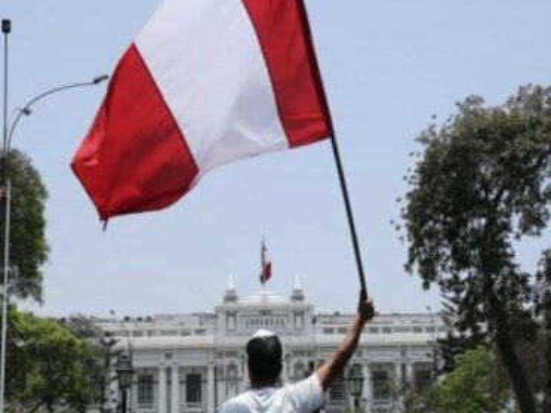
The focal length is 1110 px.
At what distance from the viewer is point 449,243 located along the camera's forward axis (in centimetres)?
3044

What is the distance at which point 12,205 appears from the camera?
3428 centimetres

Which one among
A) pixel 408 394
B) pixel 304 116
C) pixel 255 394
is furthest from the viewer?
pixel 408 394

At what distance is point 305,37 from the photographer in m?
5.74

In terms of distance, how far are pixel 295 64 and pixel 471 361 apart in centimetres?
4570

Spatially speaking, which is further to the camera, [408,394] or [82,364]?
[82,364]

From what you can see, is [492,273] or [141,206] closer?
[141,206]

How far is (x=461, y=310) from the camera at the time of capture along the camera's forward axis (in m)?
30.0

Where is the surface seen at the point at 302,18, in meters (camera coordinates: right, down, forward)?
(0.14, -0.97, 5.74)

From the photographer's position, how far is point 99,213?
6.19 metres

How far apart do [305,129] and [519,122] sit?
2470cm

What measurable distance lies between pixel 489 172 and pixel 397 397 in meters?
22.2

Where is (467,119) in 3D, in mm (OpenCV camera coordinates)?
(5246, -2390, 30373)

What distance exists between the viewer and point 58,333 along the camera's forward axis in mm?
50906

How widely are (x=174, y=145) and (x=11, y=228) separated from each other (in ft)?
96.9

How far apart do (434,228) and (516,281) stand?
2674mm

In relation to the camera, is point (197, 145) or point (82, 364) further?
point (82, 364)

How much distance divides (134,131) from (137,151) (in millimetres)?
119

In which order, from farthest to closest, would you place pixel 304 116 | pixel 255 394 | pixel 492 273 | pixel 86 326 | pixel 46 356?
1. pixel 86 326
2. pixel 46 356
3. pixel 492 273
4. pixel 304 116
5. pixel 255 394

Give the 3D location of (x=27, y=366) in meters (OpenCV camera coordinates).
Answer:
(-9.55, 6.15, 42.62)

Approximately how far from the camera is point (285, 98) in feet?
19.5

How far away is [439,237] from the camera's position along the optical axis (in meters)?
30.6

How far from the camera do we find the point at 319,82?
227 inches
